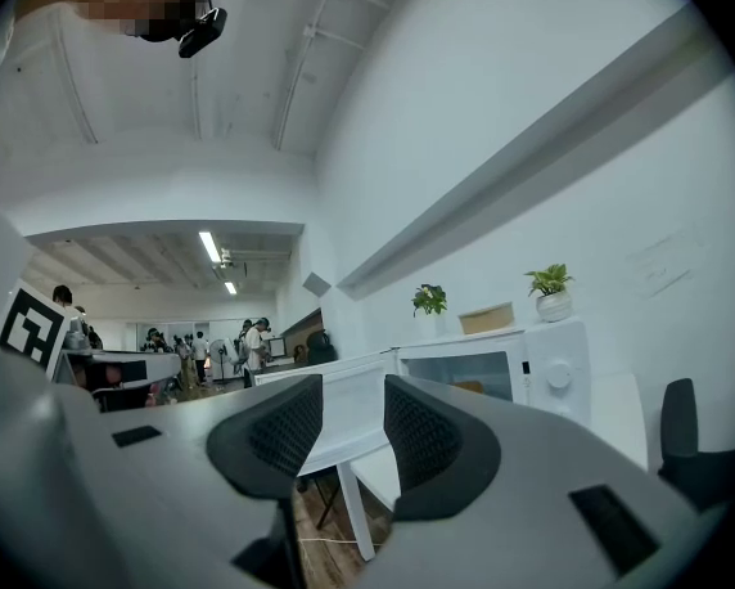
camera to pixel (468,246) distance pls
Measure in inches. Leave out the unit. 29.8
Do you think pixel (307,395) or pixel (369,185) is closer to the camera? pixel (307,395)
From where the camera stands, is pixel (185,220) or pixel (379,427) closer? pixel (379,427)
